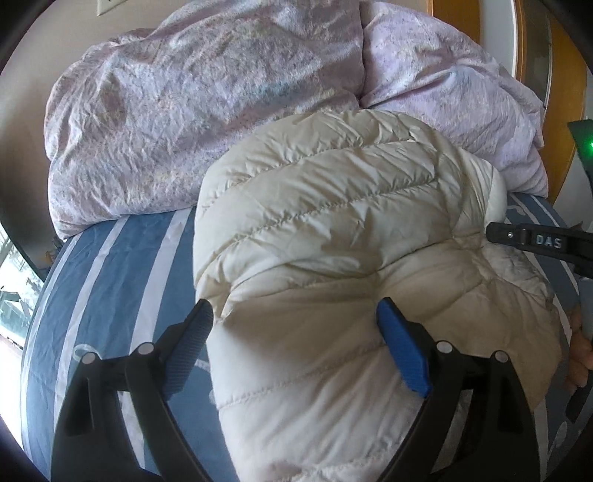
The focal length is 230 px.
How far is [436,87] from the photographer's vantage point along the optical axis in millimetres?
239

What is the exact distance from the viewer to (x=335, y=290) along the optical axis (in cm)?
11.5

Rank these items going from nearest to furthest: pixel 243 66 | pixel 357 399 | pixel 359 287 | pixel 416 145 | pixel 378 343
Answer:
pixel 357 399 < pixel 378 343 < pixel 359 287 < pixel 416 145 < pixel 243 66

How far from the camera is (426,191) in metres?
0.135

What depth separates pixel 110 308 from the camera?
0.633 ft

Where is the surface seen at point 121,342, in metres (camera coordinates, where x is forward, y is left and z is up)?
(0.166, 0.178, -0.104)

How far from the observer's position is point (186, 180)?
0.907ft

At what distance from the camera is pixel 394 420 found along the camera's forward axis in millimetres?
63

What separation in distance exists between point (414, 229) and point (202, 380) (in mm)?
195

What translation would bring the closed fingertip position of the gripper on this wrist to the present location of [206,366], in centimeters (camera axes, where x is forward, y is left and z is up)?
(2.8, 7.4, -7.0)

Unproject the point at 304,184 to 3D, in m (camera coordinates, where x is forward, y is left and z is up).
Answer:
(0.128, -0.005, 0.032)

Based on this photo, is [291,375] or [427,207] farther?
[427,207]

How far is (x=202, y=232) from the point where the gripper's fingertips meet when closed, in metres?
0.074

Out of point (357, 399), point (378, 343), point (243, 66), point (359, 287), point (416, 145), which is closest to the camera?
point (357, 399)

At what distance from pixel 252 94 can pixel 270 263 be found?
0.773 feet

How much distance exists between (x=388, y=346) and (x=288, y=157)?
4.82 inches

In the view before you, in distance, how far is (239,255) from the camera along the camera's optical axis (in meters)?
0.122

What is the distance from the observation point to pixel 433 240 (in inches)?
5.27

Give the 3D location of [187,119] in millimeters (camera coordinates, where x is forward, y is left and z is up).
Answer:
(249, 144, 161)

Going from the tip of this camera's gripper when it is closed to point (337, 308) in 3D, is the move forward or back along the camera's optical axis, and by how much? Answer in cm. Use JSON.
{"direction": "back", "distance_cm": 2.2}

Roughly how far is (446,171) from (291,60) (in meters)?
0.230

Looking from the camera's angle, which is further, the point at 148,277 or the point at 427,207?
the point at 148,277

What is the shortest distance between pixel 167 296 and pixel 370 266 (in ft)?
0.653

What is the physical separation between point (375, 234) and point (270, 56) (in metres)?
0.259

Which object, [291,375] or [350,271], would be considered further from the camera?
[350,271]

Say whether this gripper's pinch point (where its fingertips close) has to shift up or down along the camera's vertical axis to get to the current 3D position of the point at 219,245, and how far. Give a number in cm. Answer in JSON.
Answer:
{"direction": "up", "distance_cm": 3.2}

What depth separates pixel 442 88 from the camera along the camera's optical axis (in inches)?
9.29
